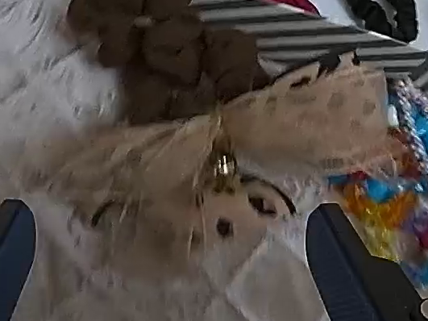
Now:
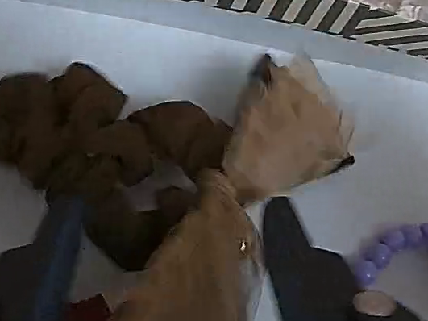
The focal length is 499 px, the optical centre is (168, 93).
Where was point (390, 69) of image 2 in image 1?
out of view
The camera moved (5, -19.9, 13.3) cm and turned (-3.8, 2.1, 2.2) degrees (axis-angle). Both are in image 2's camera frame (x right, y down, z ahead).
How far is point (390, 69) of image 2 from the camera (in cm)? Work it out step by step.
Match in image 1: out of view, so can't triangulate
Depth by eye ≈ 20.4 cm
